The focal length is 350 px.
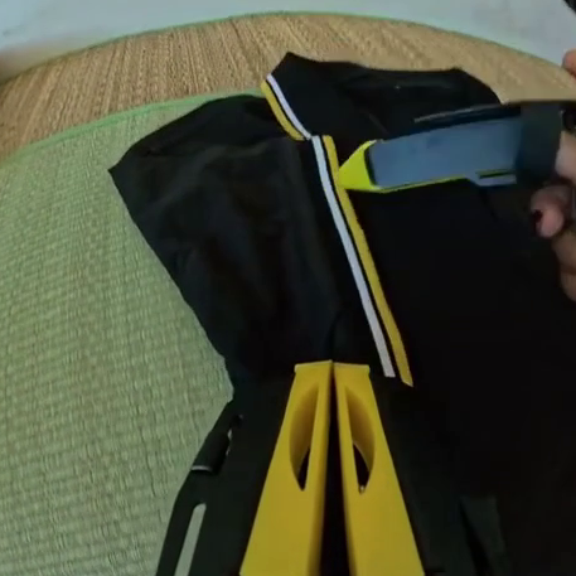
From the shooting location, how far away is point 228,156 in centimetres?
23.5

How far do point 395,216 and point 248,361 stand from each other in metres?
0.131

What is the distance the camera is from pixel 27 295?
7.64 inches

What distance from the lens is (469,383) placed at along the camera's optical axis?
16.8cm

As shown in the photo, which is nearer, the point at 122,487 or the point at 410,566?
the point at 410,566

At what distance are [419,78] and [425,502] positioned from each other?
39.6 cm

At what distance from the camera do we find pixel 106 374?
17.0 cm

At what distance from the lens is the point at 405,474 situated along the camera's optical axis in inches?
2.78

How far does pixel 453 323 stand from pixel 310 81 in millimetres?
237

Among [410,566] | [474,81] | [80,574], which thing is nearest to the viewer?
[410,566]

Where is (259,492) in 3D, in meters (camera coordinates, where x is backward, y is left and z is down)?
(-0.070, 0.007, 0.044)

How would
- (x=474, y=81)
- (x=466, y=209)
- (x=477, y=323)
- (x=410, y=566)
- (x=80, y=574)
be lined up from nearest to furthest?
1. (x=410, y=566)
2. (x=80, y=574)
3. (x=477, y=323)
4. (x=466, y=209)
5. (x=474, y=81)

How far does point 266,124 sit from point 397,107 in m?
0.121

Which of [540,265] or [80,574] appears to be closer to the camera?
[80,574]

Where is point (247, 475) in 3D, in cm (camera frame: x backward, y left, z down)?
(-7.4, 1.0, 4.3)

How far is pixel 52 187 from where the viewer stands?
24.5 cm

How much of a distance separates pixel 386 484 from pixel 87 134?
0.340m

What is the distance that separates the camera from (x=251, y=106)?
10.80 inches

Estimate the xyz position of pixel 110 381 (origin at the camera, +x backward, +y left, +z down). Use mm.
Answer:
(-168, 93, 43)

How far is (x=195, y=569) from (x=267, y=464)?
3.0 centimetres

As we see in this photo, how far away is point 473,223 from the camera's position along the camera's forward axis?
227 millimetres

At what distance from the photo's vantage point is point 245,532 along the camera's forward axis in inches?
2.39

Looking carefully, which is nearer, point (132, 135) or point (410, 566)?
point (410, 566)
